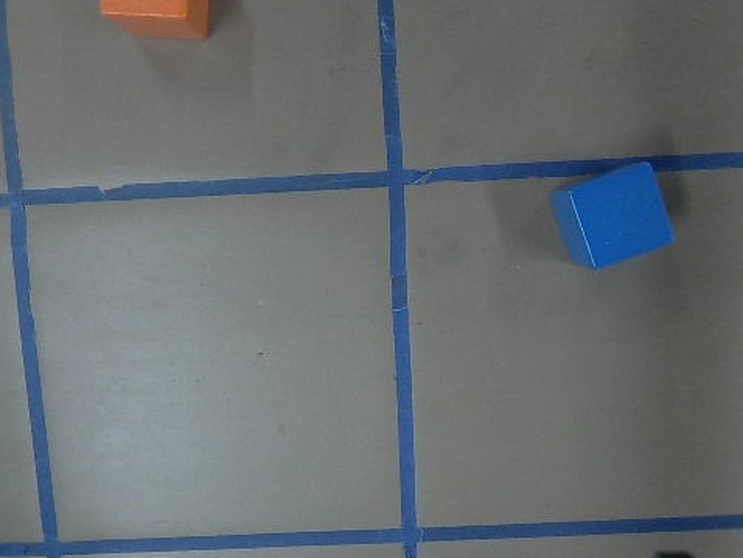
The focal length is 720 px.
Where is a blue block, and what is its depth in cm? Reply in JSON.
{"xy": [613, 219], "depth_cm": 41.1}
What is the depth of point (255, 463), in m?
0.484
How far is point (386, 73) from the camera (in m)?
0.451
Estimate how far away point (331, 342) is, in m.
0.473
